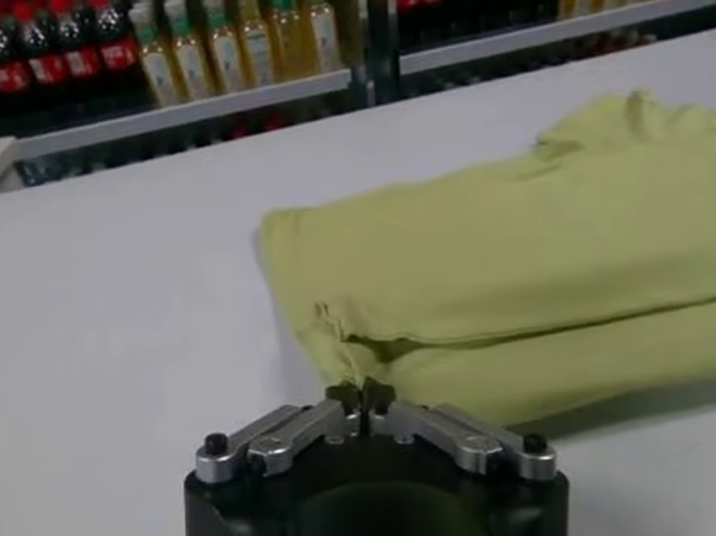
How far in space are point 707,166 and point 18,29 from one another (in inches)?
44.55

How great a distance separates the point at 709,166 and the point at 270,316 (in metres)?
0.361

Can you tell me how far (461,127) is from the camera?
551 millimetres

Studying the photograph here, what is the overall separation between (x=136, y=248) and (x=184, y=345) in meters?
0.152

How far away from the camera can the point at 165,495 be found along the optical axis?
22.7 centimetres

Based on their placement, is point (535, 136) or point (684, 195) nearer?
point (684, 195)

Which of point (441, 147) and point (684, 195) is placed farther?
point (441, 147)

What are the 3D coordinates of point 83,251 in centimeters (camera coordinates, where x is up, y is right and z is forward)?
(1.5, -25.0, 42.3)

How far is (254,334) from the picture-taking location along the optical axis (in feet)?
1.028

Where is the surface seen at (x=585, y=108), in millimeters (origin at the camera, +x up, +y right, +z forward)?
(168, 239, 523)

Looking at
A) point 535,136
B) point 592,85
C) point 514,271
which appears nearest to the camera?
point 514,271

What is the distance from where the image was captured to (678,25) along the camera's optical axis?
1.404 m

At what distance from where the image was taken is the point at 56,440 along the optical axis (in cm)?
25.9

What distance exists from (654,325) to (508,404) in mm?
103

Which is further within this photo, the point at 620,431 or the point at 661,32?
the point at 661,32

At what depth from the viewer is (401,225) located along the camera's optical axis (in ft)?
1.278

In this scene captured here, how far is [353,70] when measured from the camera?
105.7cm

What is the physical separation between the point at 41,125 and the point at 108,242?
75.5 cm

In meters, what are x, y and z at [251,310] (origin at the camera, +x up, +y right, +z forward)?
(-0.030, -0.075, 0.333)

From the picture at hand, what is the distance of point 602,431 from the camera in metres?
0.244

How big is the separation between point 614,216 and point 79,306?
1.332 ft

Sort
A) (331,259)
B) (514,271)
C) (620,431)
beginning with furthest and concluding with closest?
(331,259) → (514,271) → (620,431)

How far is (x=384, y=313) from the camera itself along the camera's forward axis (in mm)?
308
